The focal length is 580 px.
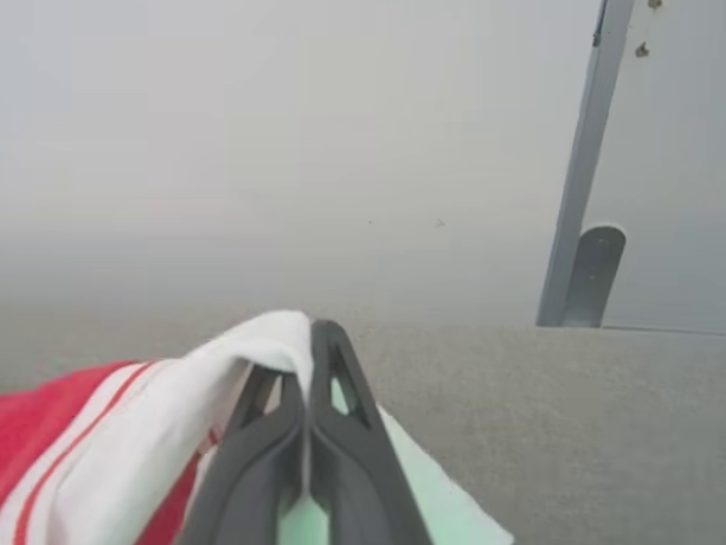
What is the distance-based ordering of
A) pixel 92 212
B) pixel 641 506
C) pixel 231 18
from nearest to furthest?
pixel 641 506 → pixel 231 18 → pixel 92 212

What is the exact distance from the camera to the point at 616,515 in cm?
30.5

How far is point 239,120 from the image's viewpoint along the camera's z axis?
1.549 feet

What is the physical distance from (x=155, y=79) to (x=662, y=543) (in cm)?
44.1

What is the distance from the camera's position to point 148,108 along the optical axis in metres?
0.467

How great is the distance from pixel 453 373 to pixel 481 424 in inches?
1.42

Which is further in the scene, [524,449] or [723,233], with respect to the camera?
[723,233]

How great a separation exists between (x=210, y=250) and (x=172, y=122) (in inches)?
5.83

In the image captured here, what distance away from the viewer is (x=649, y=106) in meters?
0.484

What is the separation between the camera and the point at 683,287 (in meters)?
0.603

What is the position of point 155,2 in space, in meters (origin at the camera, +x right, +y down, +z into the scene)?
(-0.152, -0.197, 0.405)

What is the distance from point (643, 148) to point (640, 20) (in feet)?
0.359

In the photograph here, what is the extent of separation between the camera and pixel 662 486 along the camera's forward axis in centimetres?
31.7

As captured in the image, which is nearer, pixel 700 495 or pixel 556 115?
pixel 700 495

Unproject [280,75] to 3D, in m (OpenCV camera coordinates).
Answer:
(-0.065, -0.153, 0.443)

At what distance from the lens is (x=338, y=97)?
0.456 m

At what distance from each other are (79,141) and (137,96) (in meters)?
0.079

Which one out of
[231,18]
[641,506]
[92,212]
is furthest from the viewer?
[92,212]

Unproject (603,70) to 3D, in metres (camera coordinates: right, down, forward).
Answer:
(0.179, -0.152, 0.455)

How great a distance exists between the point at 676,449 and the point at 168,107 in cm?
41.8

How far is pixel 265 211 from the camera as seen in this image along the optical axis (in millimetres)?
541

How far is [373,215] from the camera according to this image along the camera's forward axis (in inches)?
21.22

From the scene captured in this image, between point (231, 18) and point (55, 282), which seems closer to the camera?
point (231, 18)
